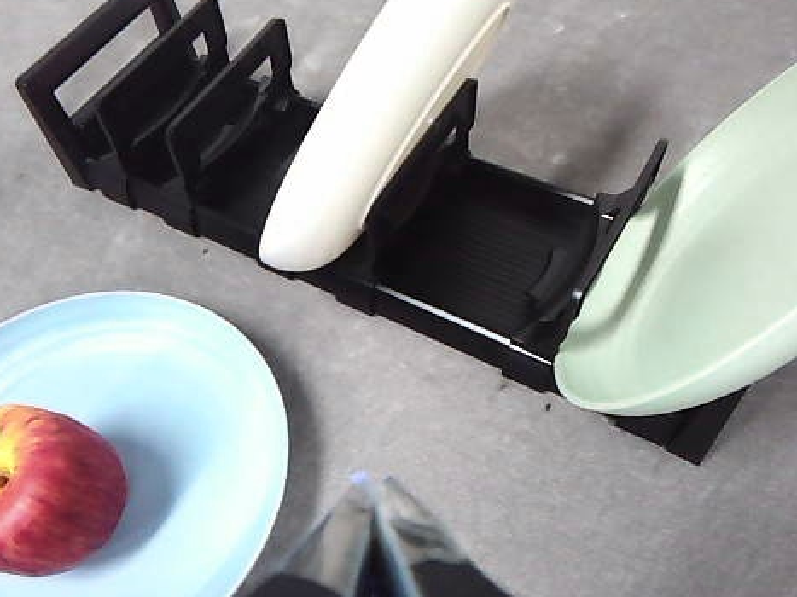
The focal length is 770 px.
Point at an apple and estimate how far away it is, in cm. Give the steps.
Pixel: (29, 488)
Edges: (3, 570), (56, 413)
Apparent size = sqrt((56 - 3)^2 + (570 - 413)^2) = 166 px
Real size ≈ 6.6 cm
Distance from the camera = focal length * real size / apparent size = 770 * 6.6 / 166 = 30.6 cm
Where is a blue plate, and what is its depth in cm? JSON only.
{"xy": [151, 369], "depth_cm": 40.3}
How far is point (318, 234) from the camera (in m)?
0.31
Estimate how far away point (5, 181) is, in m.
0.49
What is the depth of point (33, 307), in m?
0.44
